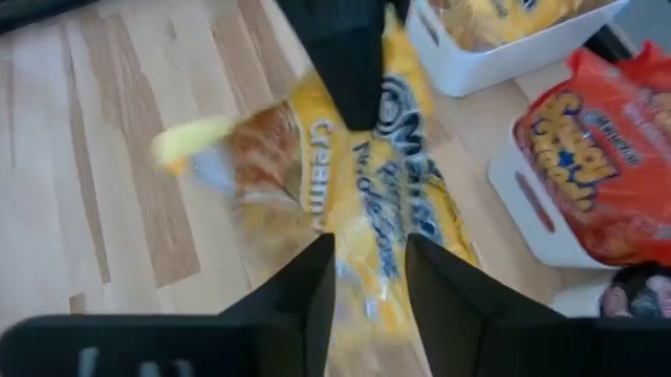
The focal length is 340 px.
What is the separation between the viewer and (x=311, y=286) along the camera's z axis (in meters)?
0.070

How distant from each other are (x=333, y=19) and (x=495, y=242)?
287mm

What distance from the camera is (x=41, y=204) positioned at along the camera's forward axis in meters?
0.364

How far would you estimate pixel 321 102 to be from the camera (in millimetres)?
138

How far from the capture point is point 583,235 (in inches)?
9.79

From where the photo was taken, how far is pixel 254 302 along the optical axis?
63 millimetres

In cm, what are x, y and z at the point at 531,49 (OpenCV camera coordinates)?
(19.1, -13.9, 33.3)

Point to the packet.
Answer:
(388, 211)

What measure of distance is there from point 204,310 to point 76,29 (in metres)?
0.411

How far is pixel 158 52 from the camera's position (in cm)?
42.4

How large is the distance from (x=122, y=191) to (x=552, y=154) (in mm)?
413

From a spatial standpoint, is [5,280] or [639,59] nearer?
[639,59]

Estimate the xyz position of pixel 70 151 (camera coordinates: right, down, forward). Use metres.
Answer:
(-0.308, -0.044, 0.384)

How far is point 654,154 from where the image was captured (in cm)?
20.6

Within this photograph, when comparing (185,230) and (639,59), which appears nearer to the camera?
(639,59)

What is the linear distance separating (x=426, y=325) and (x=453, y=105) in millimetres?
336

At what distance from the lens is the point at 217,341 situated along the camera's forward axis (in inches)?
1.31

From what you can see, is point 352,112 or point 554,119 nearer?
point 352,112
